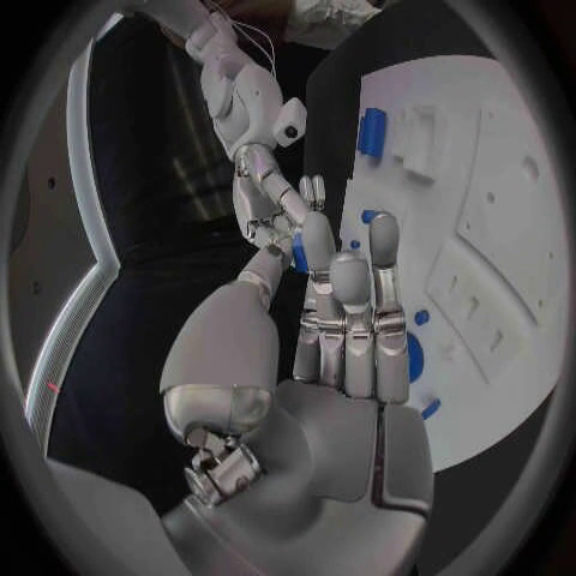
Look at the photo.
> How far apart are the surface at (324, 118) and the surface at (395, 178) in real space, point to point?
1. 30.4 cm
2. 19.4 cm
1
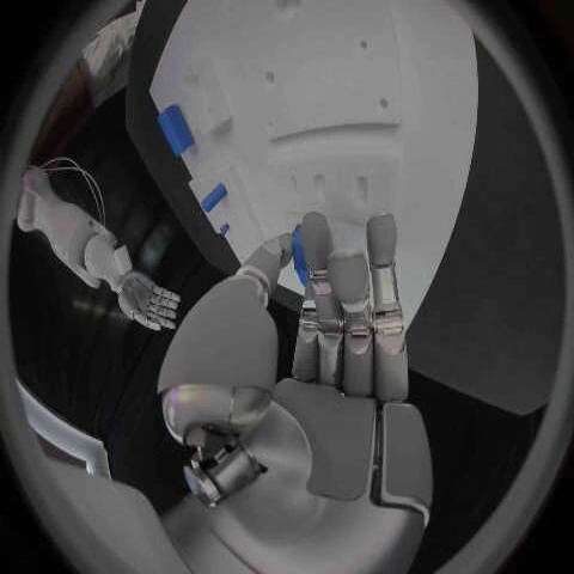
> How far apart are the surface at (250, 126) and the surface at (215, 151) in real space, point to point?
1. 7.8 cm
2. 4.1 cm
1
